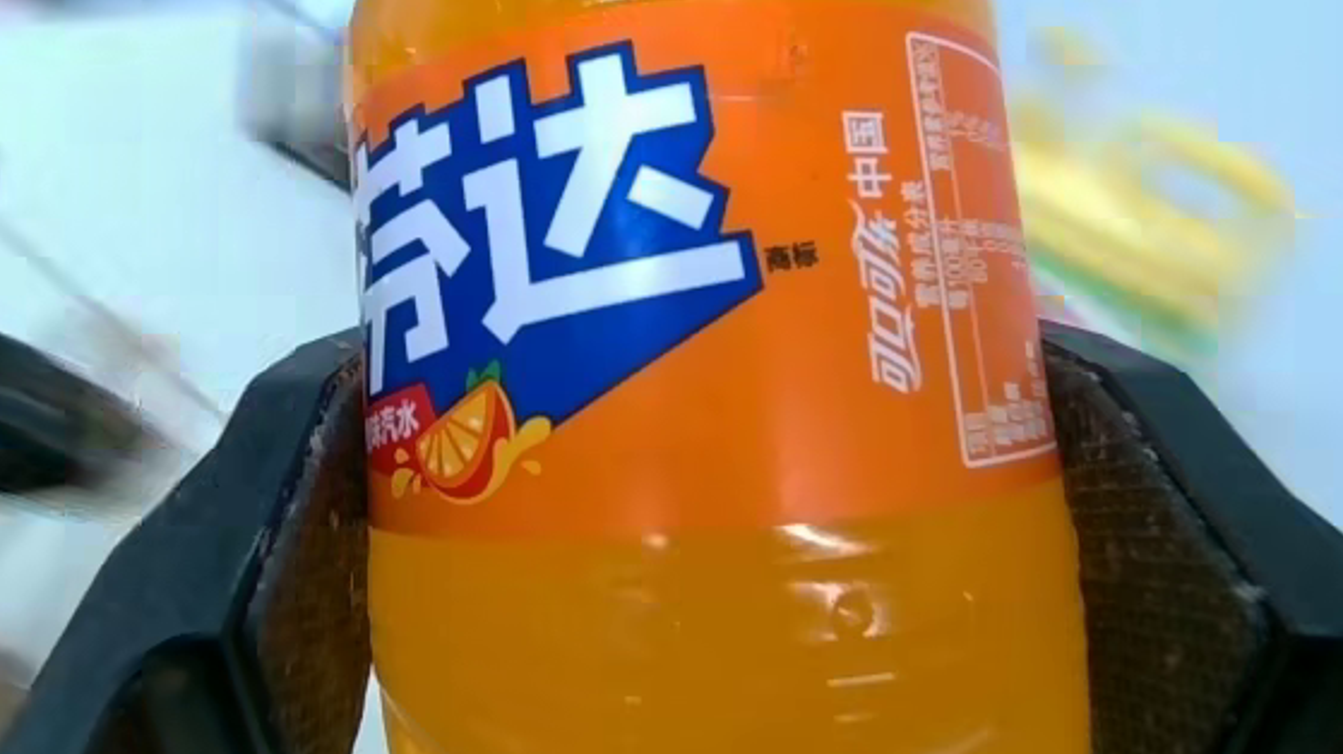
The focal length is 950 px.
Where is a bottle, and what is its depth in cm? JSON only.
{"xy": [724, 558], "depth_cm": 6.4}
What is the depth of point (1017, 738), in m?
0.07
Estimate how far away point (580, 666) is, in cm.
6.5
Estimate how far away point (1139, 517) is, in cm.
7.1
